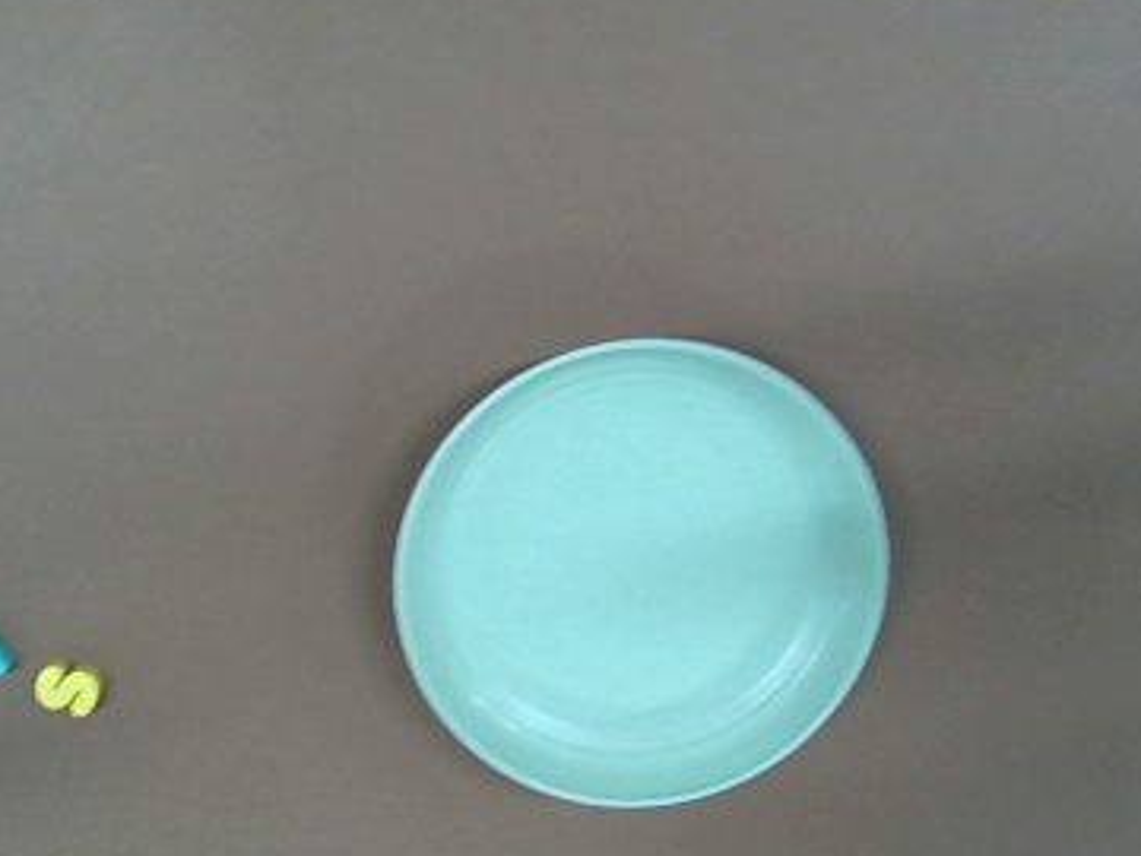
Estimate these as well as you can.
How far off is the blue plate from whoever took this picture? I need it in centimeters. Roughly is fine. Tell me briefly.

51 centimeters from the camera.

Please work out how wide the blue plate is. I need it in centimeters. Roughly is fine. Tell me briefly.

Around 20 centimeters, I'd say.

